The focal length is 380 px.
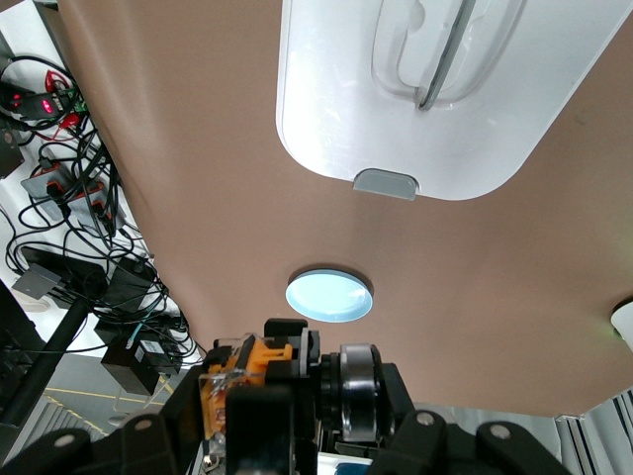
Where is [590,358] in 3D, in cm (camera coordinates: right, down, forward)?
(62.7, 27.6, 87.2)

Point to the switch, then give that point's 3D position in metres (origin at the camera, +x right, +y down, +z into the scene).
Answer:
[238,380], at (-0.027, 0.048, 0.130)

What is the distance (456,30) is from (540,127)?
0.428ft

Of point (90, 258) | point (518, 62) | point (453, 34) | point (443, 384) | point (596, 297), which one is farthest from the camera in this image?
point (443, 384)

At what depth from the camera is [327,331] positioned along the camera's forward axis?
0.92m

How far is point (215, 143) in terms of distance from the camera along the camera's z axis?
555 mm

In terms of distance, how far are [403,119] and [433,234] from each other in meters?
0.34

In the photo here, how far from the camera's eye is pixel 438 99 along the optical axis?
310 mm

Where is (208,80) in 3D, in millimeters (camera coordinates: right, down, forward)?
(-140, -201, 484)

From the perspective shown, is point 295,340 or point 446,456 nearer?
point 446,456

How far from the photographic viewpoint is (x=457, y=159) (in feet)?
1.14

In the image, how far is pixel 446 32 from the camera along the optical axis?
0.27 m

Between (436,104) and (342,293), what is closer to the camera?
(436,104)

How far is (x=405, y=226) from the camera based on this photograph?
24.84 inches

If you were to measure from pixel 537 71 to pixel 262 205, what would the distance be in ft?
1.44

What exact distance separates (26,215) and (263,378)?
31.91 inches

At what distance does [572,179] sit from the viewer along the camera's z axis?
20.73 inches

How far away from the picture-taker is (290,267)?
29.58 inches
